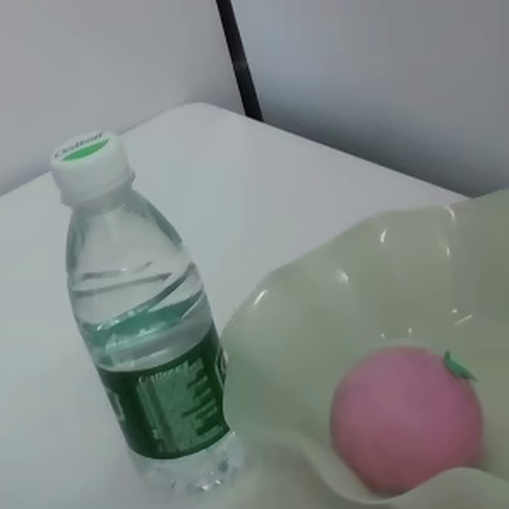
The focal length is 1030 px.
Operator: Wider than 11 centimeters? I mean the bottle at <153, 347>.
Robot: Nope.
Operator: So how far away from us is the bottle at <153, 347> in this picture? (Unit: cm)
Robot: I'd estimate 45.4 centimeters.
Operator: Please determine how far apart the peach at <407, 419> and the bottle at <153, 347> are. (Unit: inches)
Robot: Looks like 4.3 inches.
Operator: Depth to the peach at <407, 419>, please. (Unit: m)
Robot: Roughly 0.422 meters.
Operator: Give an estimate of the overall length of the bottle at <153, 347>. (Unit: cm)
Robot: It's about 17.9 centimeters long.
